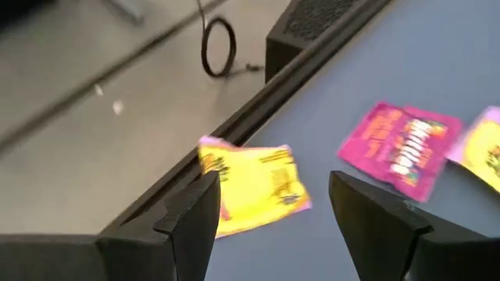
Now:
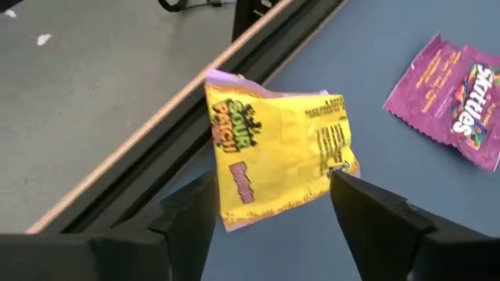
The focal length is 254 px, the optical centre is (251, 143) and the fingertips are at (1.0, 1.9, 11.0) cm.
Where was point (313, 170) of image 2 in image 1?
[270, 198]
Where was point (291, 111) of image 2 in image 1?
[248, 159]
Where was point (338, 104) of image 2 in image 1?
[284, 154]
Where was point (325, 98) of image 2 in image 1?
[273, 150]
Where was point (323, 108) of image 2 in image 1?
[272, 157]
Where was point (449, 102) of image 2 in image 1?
[387, 149]
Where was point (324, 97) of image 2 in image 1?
[274, 149]
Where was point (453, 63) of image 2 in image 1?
[394, 120]
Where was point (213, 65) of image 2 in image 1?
[210, 133]
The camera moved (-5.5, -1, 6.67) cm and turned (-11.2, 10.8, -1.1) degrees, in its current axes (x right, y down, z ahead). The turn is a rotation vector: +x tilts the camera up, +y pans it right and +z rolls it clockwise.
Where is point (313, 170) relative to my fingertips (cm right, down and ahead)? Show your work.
Match in image 1: (270, 198)
Lens distortion: small
Without the rotation = (270, 198) rotated by (11.2, -10.8, 1.1) degrees = (221, 147)
Parallax in x = 221 − 313 = -92 px
Pixels from centre = 221 − 251 = -30 px
Depth = (focal length × move right − pixels from centre × move ahead) ÷ parallax = (254 × (-5.5) − (-30) × 6.67) ÷ (-92) = (-1397 − (-200.1)) ÷ (-92) = -1196.9 ÷ (-92) = 13.0 cm
Right of the camera = (x − centre x) × depth ÷ focal length = (313 − 251) × 13.0 ÷ 254 = 3.2 cm
Down from the camera = (y − centre y) × depth ÷ focal length = (170 − 143) × 13.0 ÷ 254 = 1.4 cm
Offset = (right, down, depth) − fingertips = (3.2, 1.4, 13.0) − (1.0, 1.9, 11.0) = (2.2, -0.5, 2.0) cm
Would closing now pinch that exact spot? no
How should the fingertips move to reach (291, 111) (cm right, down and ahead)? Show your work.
Match in image 1: (248, 159)
Lens distortion: small
Without the rotation = (248, 159) rotated by (11.2, -10.8, 1.1) degrees = (199, 108)
Parallax in x = 199 − 291 = -92 px
Pixels from centre = 199 − 251 = -52 px
Depth = (focal length × move right − pixels from centre × move ahead) ÷ parallax = (254 × (-5.5) − (-52) × 6.67) ÷ (-92) = (-1397 − (-346.84)) ÷ (-92) = -1050.16 ÷ (-92) = 11.4 cm
Right of the camera = (x − centre x) × depth ÷ focal length = (291 − 251) × 11.4 ÷ 254 = 1.8 cm
Down from the camera = (y − centre y) × depth ÷ focal length = (111 − 143) × 11.4 ÷ 254 = -1.4 cm
Offset = (right, down, depth) − fingertips = (1.8, -1.4, 11.4) − (1.0, 1.9, 11.0) = (0.8, -3.3, 0.4) cm
Would closing now pinch that exact spot? no
